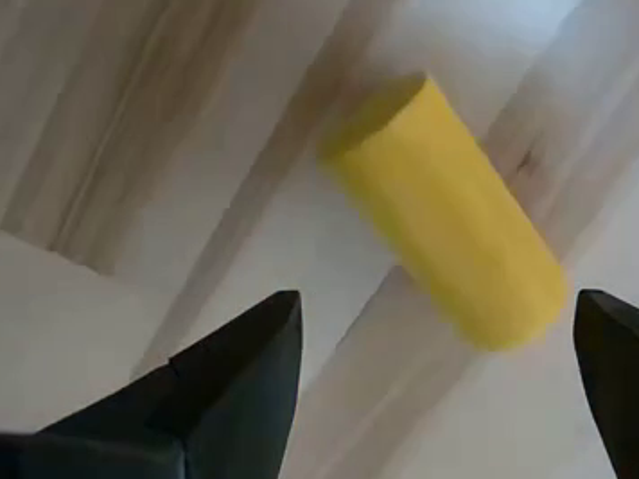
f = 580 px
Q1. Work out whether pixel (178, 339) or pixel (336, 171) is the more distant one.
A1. Pixel (178, 339)

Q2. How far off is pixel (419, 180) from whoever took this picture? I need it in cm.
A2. Approx. 11.4 cm

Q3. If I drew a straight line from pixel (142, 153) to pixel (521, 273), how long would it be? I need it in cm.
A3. Approx. 9.1 cm

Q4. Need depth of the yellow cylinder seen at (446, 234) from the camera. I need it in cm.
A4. Approx. 11.9 cm

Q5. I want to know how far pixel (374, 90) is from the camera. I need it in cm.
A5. Approx. 13.3 cm

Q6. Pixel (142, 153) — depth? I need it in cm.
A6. Approx. 13.9 cm

